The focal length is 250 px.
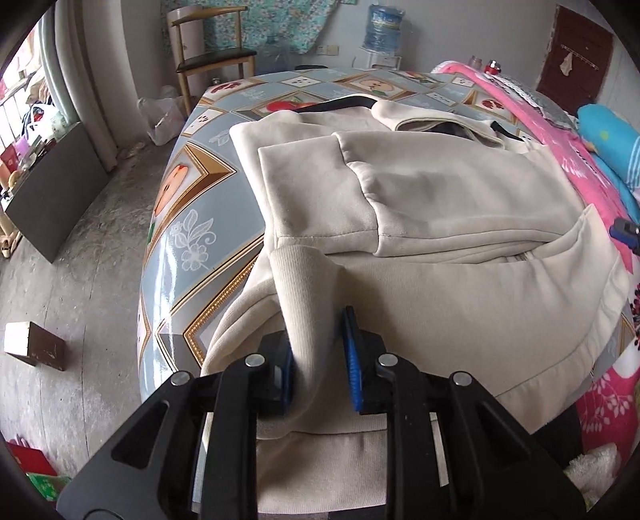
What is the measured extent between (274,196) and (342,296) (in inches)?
3.11

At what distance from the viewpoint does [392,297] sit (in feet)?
0.418

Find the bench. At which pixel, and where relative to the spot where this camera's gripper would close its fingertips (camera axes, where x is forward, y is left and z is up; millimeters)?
(188, 216), offset (50, 110, 66)

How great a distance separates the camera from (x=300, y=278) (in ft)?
0.328

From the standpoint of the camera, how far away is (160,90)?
1068 millimetres

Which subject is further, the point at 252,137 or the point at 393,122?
the point at 393,122

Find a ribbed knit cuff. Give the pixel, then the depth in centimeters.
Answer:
(304, 304), 9.5 centimeters

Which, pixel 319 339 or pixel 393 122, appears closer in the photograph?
pixel 319 339

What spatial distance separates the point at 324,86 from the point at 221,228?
1.148 ft

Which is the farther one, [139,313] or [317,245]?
[139,313]

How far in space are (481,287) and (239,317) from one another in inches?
5.75

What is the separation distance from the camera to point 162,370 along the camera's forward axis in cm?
11.9

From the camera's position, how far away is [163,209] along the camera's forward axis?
20.1 centimetres

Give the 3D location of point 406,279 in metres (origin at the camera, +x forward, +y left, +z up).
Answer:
(0.133, -0.048, -0.014)

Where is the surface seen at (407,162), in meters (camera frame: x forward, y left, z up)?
(0.211, -0.080, 0.087)

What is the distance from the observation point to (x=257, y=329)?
0.118 m

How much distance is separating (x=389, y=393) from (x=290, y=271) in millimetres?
61

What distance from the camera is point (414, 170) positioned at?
0.658ft

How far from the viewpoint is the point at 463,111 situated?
376 mm
